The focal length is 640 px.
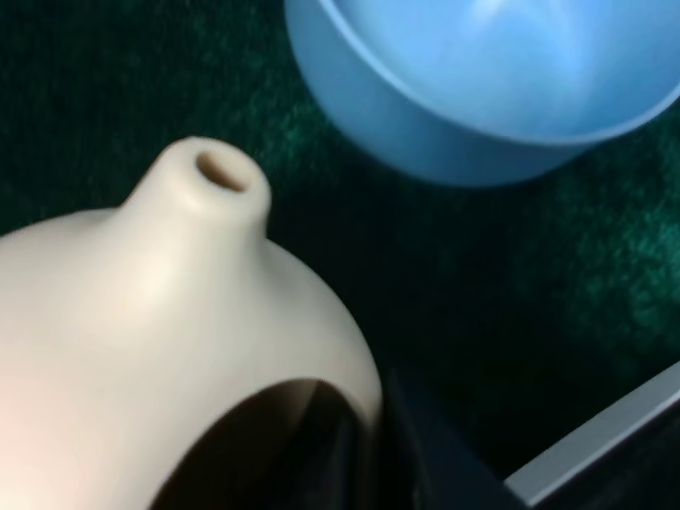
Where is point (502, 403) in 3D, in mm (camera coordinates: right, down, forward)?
(46, 43, 197)

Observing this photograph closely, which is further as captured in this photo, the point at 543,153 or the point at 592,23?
the point at 592,23

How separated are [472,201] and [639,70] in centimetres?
6.6

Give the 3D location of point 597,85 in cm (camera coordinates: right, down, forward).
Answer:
(8.6, -6.1, 22.7)

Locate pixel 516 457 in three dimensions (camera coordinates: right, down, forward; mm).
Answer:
(50, 58, 194)

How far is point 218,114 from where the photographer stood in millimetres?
199

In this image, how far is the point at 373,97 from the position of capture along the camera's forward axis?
16.5cm

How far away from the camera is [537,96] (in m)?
0.23

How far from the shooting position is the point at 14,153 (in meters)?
0.18

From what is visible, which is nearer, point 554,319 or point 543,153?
point 543,153

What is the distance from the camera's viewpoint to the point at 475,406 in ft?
0.64

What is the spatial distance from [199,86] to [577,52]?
0.441 ft

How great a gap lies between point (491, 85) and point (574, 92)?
0.097 ft

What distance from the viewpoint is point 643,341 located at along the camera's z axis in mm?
215

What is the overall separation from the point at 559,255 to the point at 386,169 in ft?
0.21

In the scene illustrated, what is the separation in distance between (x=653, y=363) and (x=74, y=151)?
0.19m

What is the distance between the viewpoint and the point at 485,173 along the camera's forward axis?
17.8cm

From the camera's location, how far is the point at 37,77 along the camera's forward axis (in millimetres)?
191

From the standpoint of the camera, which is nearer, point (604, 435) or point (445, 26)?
point (604, 435)

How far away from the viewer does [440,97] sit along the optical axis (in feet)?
0.74

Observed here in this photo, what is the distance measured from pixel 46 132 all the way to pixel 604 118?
0.562 ft
